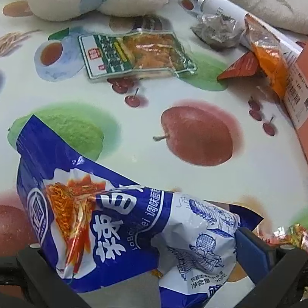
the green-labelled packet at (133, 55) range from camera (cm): 35.2
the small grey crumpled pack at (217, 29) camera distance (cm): 41.7
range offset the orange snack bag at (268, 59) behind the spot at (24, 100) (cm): 6.8
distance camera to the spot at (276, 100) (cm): 39.9
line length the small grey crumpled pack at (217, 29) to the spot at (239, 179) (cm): 26.4
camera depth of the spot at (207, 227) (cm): 13.6
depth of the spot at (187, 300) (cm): 13.0
